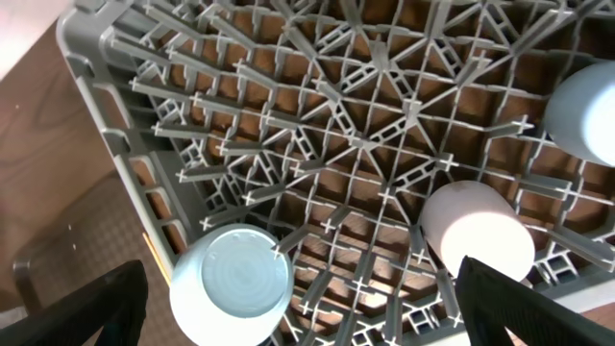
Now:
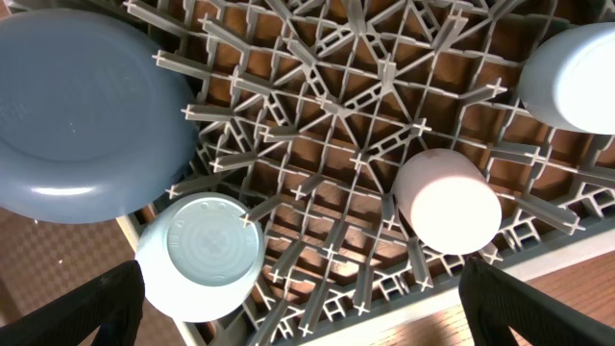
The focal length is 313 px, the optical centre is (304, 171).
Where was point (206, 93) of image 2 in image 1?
[236, 128]
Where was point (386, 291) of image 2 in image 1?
[416, 324]
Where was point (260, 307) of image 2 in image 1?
[287, 337]
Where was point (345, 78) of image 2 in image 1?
[370, 113]
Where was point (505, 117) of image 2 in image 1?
[532, 149]
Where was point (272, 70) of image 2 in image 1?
[299, 106]
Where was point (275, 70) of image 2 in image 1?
[302, 106]
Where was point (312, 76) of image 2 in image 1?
[338, 111]
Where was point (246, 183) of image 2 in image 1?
[274, 213]
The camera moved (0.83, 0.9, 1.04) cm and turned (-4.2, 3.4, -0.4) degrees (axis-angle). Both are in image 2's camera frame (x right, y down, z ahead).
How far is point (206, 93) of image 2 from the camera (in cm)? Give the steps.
Match in image 1: (236, 128)
Lens distortion: small
With the camera's turn undone = (236, 128) rotated by (4.2, -3.4, 0.4) degrees = (216, 103)
Shift in x = 216 - 206 = 10 px
Pixels from centre = 216 - 304 = -88 px
Depth = (focal length × move right - pixels from centre × move ahead) / shift = (313 × 0.83 - (-88) × 1.04) / 10 = (259.79 - (-91.52)) / 10 = 351.31 / 10 = 35.1 cm
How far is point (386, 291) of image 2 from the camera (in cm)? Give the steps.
Match in image 1: (416, 324)
Lens distortion: small
With the camera's turn undone = (416, 324) rotated by (4.2, -3.4, 0.4) degrees = (391, 295)
Shift in x = 391 - 386 = 5 px, too small to triangulate
Estimated depth ≈ 32.3 cm
